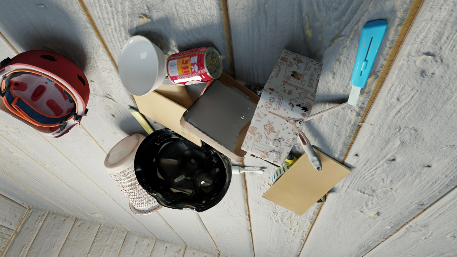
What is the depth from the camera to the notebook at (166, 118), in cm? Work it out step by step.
Edge pixels: (136, 104), (201, 141)
True span across the line of sight ≈ 18.6 cm
Apparent span = √((201 - 136)² + (141 - 104)²) = 75 px
Focal length ≈ 330 px
Distance = focal length × true span / apparent span = 330 × 18.6 / 75 = 81.8 cm
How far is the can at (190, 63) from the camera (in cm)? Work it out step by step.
Edge pixels: (166, 70), (222, 62)
True span across the line of sight ≈ 11.0 cm
Apparent span = √((222 - 166)² + (70 - 62)²) = 57 px
Distance = focal length × true span / apparent span = 330 × 11.0 / 57 = 63.7 cm
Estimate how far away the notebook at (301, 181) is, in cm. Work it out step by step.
Edge pixels: (282, 207), (331, 157)
True span across the line of sight ≈ 19.5 cm
Apparent span = √((331 - 282)² + (207 - 157)²) = 70 px
Distance = focal length × true span / apparent span = 330 × 19.5 / 70 = 91.9 cm
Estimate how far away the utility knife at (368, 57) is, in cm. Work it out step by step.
Edge pixels: (378, 19), (349, 104)
True span across the line of sight ≈ 15.7 cm
Apparent span = √((378 - 349)² + (104 - 19)²) = 90 px
Distance = focal length × true span / apparent span = 330 × 15.7 / 90 = 57.6 cm
